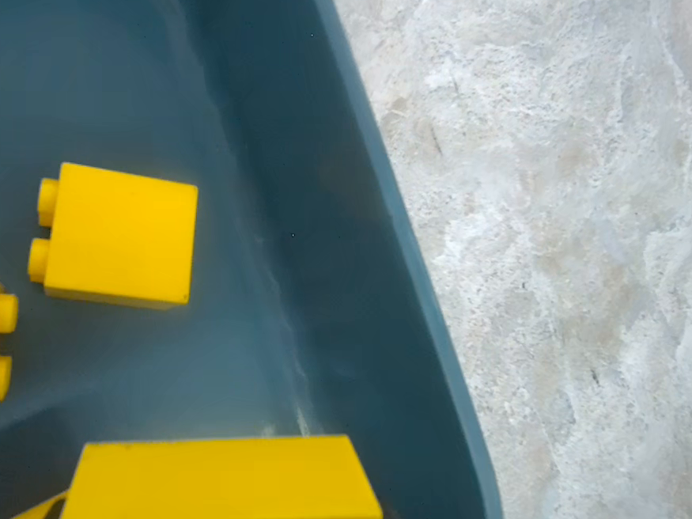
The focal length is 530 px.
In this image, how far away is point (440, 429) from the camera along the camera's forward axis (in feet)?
0.494

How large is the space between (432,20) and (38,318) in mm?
199

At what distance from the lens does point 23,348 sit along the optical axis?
0.477 ft

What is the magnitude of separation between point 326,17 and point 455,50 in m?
0.128

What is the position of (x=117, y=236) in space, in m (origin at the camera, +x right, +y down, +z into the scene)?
(-0.062, -0.006, 0.133)

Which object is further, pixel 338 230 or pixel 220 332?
pixel 220 332

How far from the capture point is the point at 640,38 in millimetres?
314

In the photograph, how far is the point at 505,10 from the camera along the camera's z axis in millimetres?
267

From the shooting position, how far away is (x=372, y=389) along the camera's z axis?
0.167 meters

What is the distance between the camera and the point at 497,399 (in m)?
0.241

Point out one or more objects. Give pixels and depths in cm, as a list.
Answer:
- yellow brick (221, 501): 8.2 cm

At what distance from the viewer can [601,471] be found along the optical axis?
0.266 meters

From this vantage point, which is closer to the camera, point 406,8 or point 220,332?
point 220,332

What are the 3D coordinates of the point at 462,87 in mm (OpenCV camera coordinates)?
(48, -71, 249)

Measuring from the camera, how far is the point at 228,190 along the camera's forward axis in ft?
0.604

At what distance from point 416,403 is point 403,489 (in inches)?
1.16

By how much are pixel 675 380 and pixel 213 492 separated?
0.891 ft

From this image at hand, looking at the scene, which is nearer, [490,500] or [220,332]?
[490,500]
